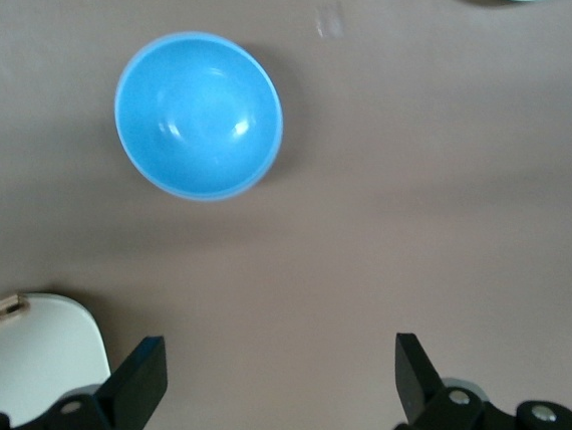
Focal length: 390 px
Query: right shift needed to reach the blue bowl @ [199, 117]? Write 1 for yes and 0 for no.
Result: 0
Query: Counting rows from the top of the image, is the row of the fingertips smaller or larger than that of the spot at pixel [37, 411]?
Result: smaller
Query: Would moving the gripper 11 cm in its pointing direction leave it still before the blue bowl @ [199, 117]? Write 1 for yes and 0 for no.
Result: 1
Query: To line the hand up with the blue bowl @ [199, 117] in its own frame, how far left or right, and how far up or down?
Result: left by 9.2 cm and up by 11.8 cm
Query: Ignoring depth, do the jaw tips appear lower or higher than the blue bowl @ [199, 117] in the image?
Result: lower
